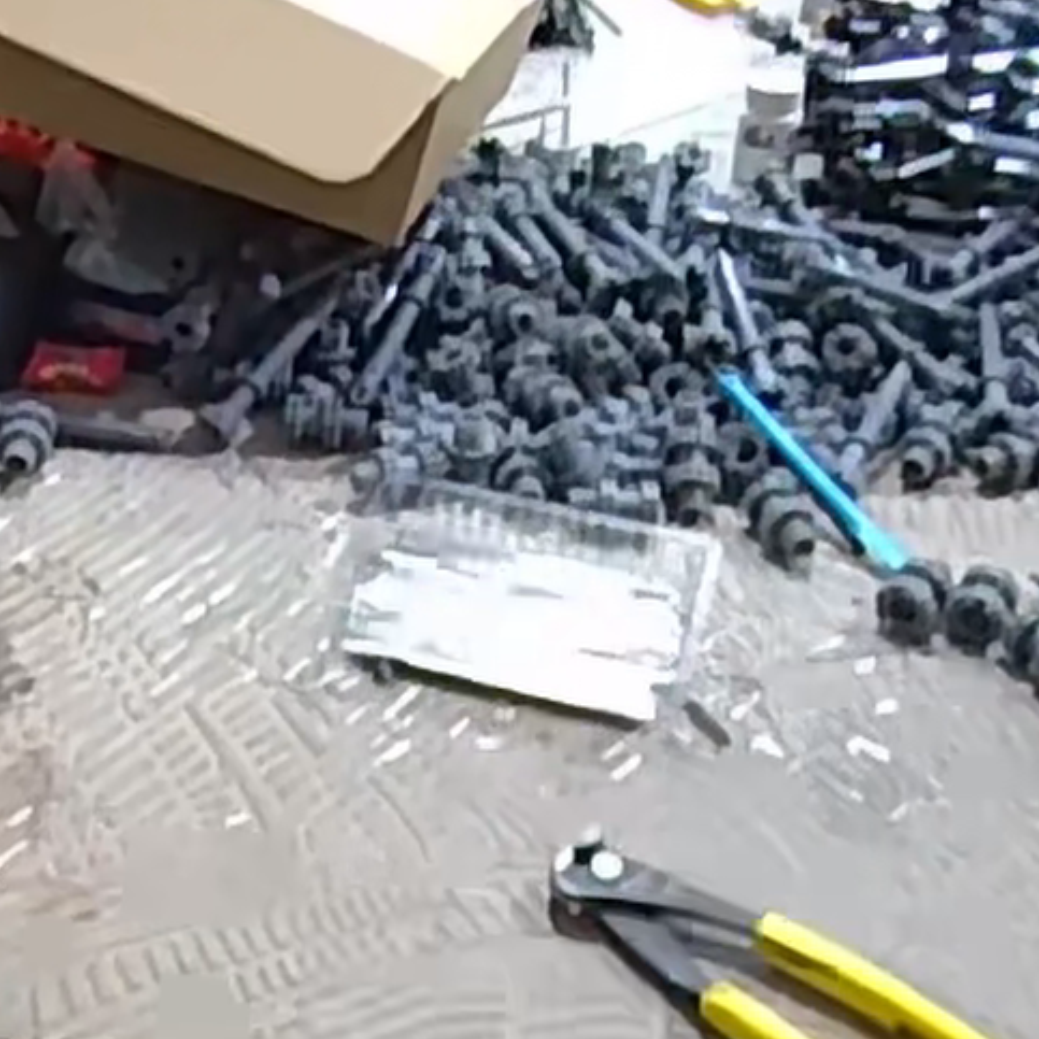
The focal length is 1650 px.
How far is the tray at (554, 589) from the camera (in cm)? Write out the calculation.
Endpoints: (351, 555), (698, 636)
Physical size: about 14.4 cm
Apparent size = sqrt((698 - 351)^2 + (636 - 555)^2) = 356 px
Distance = focal length * physical size / apparent size = 1650 * 14.4 / 356 = 66.7 cm
